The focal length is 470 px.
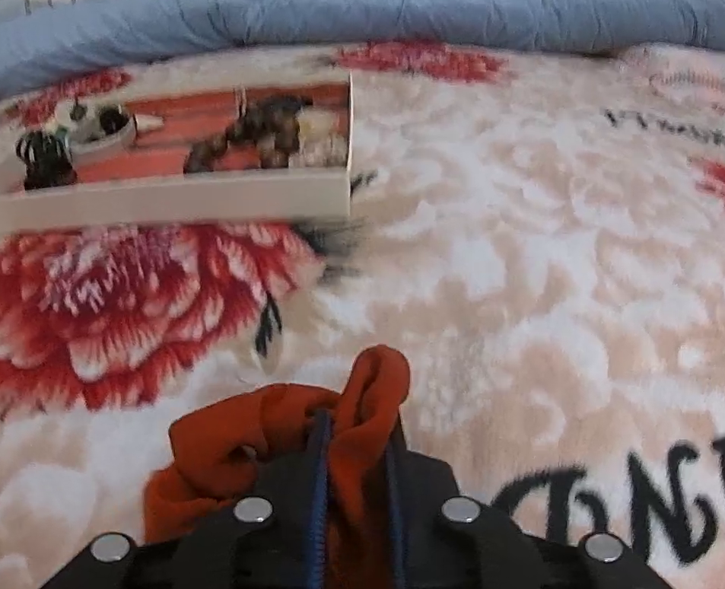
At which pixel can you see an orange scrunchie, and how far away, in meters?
(353, 408), 0.117 meters

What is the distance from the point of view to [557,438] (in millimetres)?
165

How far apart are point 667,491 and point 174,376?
21.6 centimetres

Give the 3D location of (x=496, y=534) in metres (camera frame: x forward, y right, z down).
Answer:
(0.069, 0.023, 0.040)

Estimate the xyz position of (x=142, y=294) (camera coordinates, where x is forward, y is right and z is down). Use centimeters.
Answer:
(24.3, -12.3, 0.0)

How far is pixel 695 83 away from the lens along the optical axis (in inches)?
23.36

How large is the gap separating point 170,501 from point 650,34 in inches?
36.87

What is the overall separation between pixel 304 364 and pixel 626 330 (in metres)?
0.159

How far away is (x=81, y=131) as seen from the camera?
380 mm

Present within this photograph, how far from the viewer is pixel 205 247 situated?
273 mm

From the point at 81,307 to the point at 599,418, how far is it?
26.8 cm

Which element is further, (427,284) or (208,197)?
(208,197)

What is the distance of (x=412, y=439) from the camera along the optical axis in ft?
0.575

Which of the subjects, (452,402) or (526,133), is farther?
(526,133)

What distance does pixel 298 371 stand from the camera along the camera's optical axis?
20.4 cm

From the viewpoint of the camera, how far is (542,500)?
14.7cm

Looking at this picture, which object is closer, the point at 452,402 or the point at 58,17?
the point at 452,402

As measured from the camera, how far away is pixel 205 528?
0.227ft
